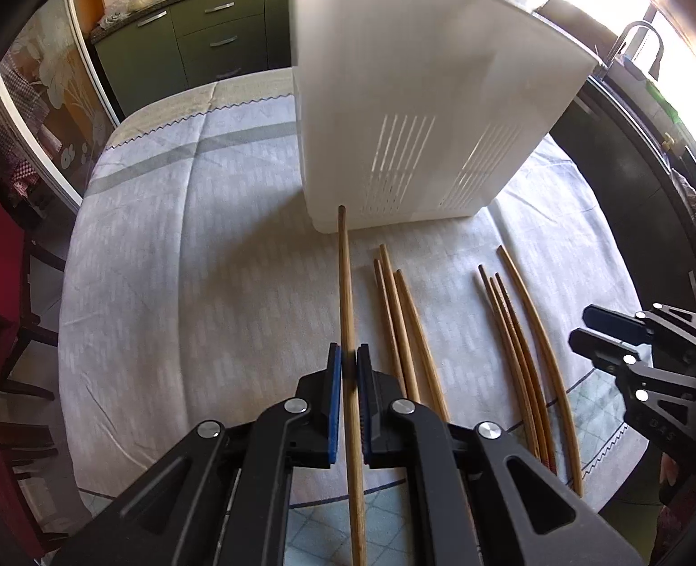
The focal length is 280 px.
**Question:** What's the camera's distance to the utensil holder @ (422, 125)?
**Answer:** 10.1 centimeters.

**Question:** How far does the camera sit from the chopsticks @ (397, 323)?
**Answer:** 16.1 centimeters.

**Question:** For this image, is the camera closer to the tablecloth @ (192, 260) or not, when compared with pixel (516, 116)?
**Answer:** No.

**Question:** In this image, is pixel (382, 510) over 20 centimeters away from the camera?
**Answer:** No.

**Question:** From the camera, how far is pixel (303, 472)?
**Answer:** 12.8 centimeters.

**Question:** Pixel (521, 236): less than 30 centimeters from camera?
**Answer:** Yes.

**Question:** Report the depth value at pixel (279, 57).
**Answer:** 118.0 centimeters.

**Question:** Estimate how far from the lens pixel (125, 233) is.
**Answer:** 16.9 centimeters.

